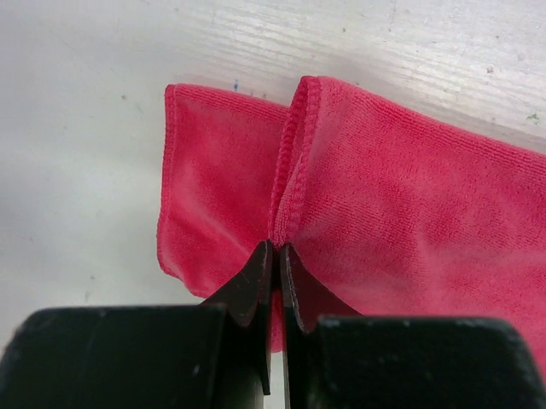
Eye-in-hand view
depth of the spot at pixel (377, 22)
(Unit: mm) 169mm.
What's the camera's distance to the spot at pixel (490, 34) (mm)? 160mm.
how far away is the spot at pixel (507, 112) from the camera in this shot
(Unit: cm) 17cm.
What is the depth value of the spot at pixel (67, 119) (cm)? 23cm.
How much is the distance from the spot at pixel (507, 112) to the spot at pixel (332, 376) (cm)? 19cm.
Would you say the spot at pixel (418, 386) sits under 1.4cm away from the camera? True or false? False.
